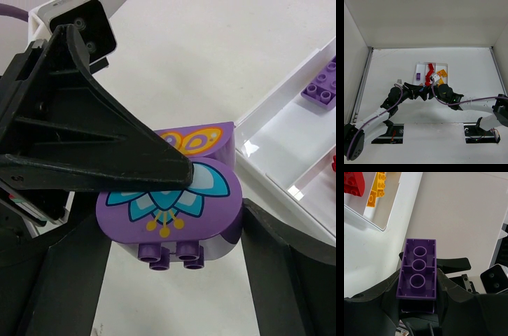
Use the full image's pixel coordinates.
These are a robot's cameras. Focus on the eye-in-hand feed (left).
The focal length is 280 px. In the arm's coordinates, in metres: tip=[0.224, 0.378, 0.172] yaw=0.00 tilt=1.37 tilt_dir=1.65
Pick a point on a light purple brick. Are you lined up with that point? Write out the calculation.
Light purple brick: at (334, 78)
Spot straight below the gripper: (176, 205)
Offset right in the picture ~ 0.122 m
Offset up in the picture ~ 0.158 m
Picture right, in the arm's axes = (cos(yaw), sin(yaw)) = (cos(0.00), sin(0.00)) = (1.000, 0.000)
Picture up, in the arm's axes = (-sin(yaw), cos(yaw)) = (0.000, 1.000)
Move = offset right * picture right + offset up * picture up = 0.122 * (1.000, 0.000) + 0.158 * (0.000, 1.000) = (0.122, 0.158) m
New position = tip + move = (0.224, 0.378) + (0.122, 0.158) = (0.346, 0.536) m
Length of the move = sqrt(0.122**2 + 0.158**2) = 0.200 m
Lined up (within 0.02 m)? 0.200 >= 0.02, so no
